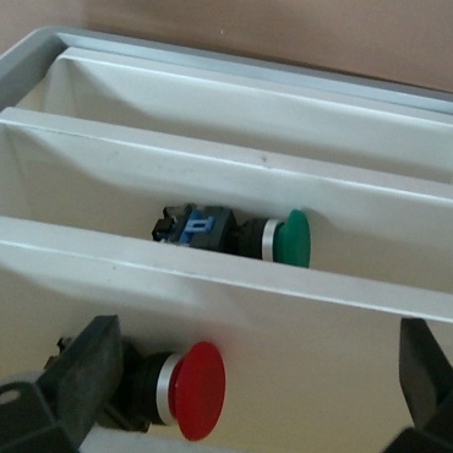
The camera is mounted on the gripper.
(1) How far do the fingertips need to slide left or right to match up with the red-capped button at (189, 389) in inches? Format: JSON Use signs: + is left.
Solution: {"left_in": 1.2}
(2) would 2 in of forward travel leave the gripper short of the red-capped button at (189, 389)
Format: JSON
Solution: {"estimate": false}
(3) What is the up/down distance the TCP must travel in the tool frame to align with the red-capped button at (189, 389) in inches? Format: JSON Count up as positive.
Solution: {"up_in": -1.3}
